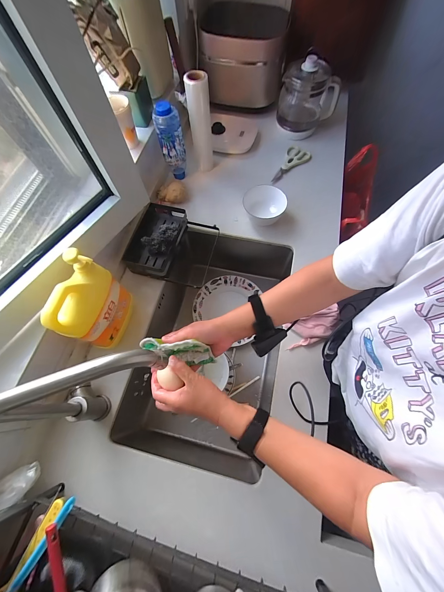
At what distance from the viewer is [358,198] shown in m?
0.902

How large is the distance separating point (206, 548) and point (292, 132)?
3.944 ft

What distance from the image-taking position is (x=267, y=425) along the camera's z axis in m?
0.355

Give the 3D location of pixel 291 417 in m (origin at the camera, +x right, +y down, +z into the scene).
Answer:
(0.155, 0.271, 0.525)

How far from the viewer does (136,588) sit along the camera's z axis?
333mm

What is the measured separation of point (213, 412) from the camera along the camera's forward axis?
1.211ft

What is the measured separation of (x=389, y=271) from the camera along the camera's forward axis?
0.305 meters

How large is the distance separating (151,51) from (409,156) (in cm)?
125.9

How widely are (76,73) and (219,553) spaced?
0.846 m

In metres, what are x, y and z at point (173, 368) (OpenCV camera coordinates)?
(-0.084, 0.125, 0.406)

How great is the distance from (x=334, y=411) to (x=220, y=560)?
360 millimetres

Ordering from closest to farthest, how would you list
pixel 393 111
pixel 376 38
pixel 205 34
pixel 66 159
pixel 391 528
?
pixel 391 528
pixel 66 159
pixel 205 34
pixel 376 38
pixel 393 111

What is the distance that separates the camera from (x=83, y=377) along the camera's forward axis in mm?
270

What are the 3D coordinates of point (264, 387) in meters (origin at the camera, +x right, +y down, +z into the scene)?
(0.138, 0.293, 0.757)

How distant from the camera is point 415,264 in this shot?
26.1cm

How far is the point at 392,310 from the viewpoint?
1.017 feet

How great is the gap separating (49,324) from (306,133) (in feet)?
3.304

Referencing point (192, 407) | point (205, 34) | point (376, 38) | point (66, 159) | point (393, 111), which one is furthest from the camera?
point (393, 111)

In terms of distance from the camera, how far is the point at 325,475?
0.988 feet

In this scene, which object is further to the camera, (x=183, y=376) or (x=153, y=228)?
(x=153, y=228)

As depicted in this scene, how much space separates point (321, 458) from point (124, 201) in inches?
24.48

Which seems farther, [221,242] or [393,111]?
[393,111]

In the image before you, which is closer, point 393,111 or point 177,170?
point 177,170
